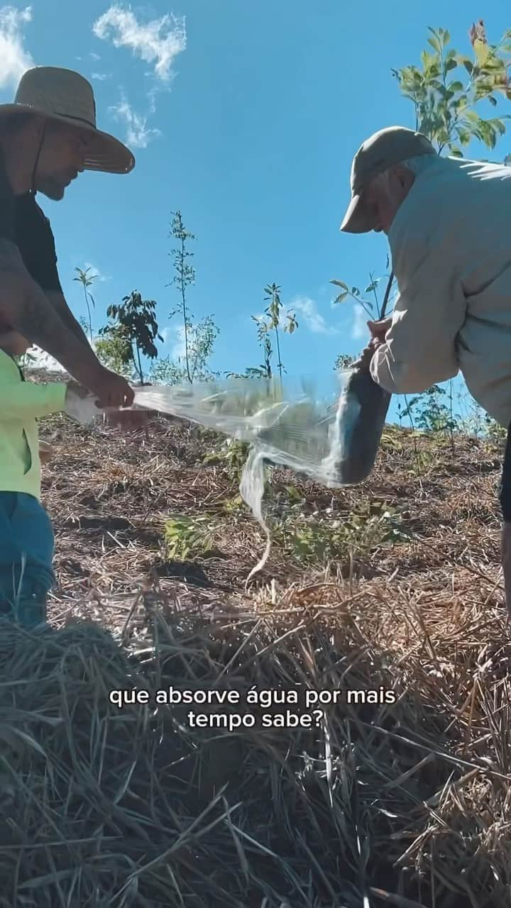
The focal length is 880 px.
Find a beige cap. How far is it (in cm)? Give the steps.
Position in the image: (377, 164)
Edges: (340, 228), (404, 128)
Apparent span = √((404 - 340)² + (228 - 128)²) = 119 px
Actual span ≈ 28.0 cm
Distance = focal length · actual span / apparent span = 880 · 28.0 / 119 = 207.1 cm
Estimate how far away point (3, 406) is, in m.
2.009
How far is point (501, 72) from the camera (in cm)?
302.8
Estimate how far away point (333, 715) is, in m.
1.778
